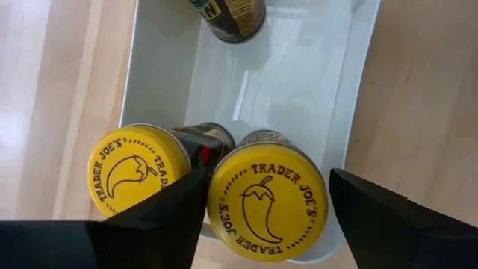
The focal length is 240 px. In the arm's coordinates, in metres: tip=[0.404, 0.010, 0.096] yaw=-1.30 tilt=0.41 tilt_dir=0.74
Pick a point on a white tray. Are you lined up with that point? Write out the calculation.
White tray: pixel (276, 82)
Going straight down, the gripper lands at: (263, 179)
Offset right in the image ≈ 0.001 m
Offset up in the image ≈ 0.065 m
Image right, in the arm's axes = (cos(yaw), sin(yaw)) = (cos(-1.30), sin(-1.30)) = (0.267, -0.964)
Image up, in the arm's axes = (-sin(yaw), cos(yaw)) = (0.964, 0.267)
Move = offset right * image right + offset up * image up = 0.001 * (0.267, -0.964) + 0.065 * (0.964, 0.267) = (0.063, 0.016) m
New position = tip + move = (0.404, 0.010) + (0.063, 0.016) = (0.467, 0.026) m
Length of the move = sqrt(0.063^2 + 0.016^2) = 0.065 m
Lined up (within 0.02 m)? 0.065 >= 0.02, so no
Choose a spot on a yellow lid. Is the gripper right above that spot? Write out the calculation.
Yellow lid: pixel (267, 206)
Going straight down, the gripper lands at: (263, 179)
Offset right in the image ≈ 0.003 m
Offset up in the image ≈ -0.007 m
Image right, in the arm's axes = (cos(yaw), sin(yaw)) = (cos(-1.30), sin(-1.30)) = (0.267, -0.964)
Image up, in the arm's axes = (-sin(yaw), cos(yaw)) = (0.964, 0.267)
Move = offset right * image right + offset up * image up = 0.003 * (0.267, -0.964) + (-0.007) * (0.964, 0.267) = (-0.006, -0.005) m
New position = tip + move = (0.404, 0.010) + (-0.006, -0.005) = (0.398, 0.005) m
Length of the move = sqrt((-0.006)^2 + (-0.005)^2) = 0.008 m
Lined up (within 0.02 m)? 0.008 < 0.02, so yes
